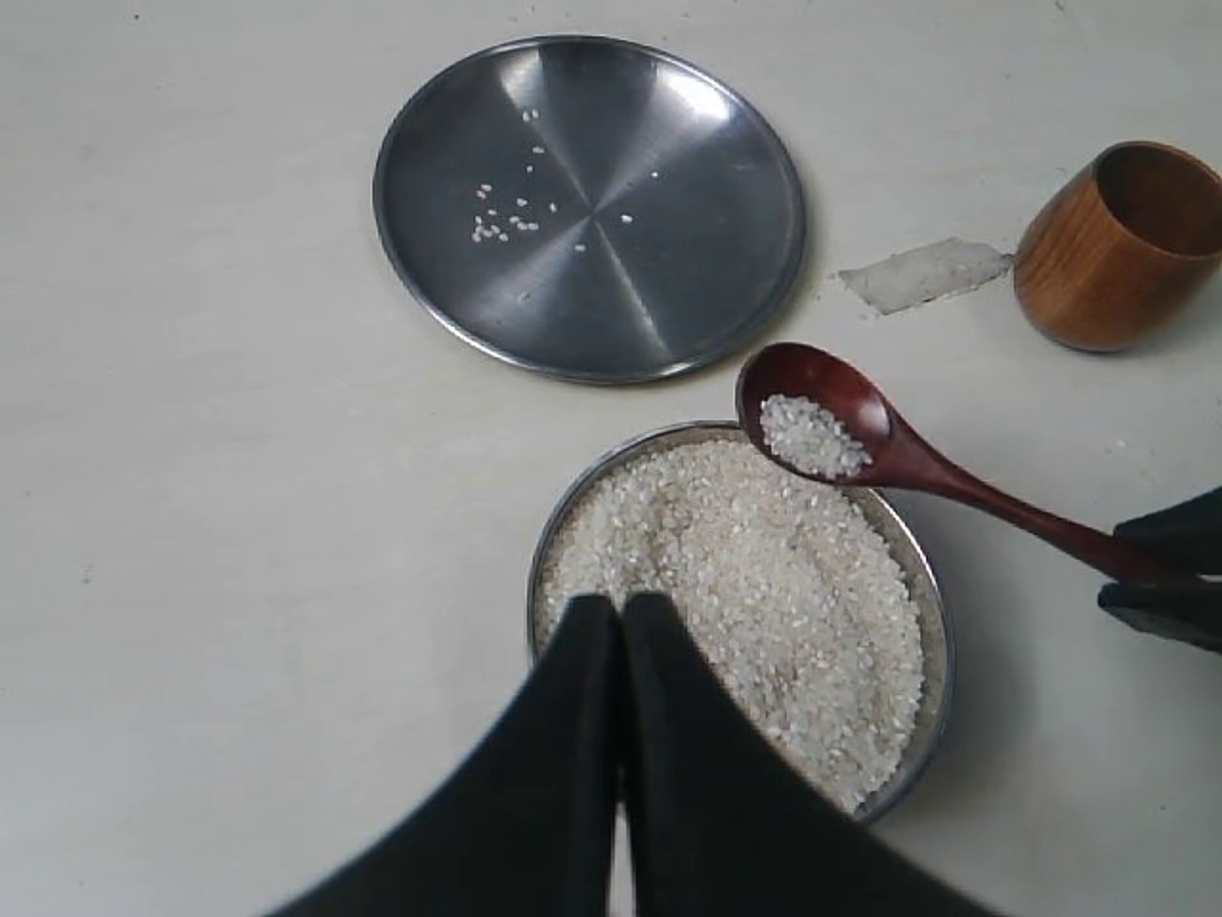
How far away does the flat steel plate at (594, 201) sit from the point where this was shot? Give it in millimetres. 452 millimetres.
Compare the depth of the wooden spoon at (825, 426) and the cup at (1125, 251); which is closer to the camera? The wooden spoon sits closer.
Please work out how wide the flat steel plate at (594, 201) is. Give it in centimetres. Looks like 20.3 centimetres.
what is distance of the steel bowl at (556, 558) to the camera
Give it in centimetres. About 30.5 centimetres from the camera.
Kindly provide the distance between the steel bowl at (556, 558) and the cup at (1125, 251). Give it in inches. Best guess: 10.8 inches.
